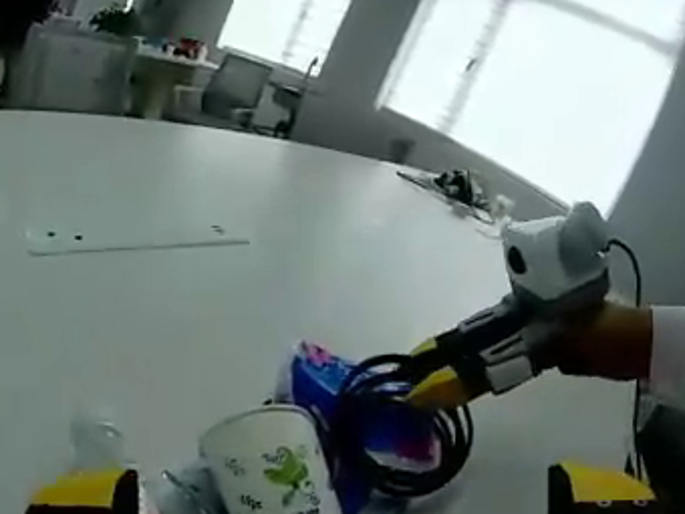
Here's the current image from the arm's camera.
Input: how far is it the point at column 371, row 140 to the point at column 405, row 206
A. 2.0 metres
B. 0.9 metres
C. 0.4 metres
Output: A
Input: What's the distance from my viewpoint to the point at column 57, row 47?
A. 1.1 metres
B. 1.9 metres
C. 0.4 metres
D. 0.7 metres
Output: A
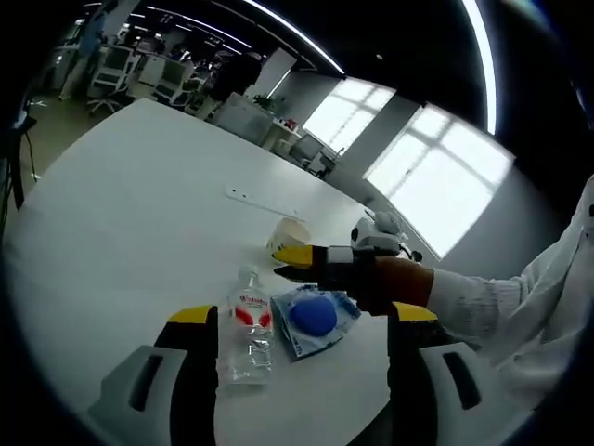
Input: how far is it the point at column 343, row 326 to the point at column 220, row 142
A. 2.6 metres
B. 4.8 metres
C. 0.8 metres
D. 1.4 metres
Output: C
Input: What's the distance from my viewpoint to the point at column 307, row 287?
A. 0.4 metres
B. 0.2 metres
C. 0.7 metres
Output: A
